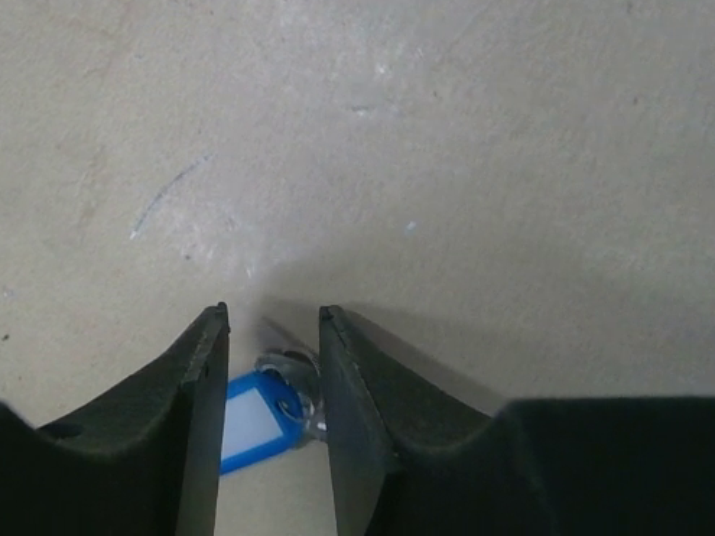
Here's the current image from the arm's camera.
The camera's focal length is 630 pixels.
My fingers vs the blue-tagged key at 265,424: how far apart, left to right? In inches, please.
Left: 0.1 inches

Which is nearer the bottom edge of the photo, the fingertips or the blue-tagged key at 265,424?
The blue-tagged key at 265,424

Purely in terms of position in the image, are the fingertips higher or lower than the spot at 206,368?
Higher

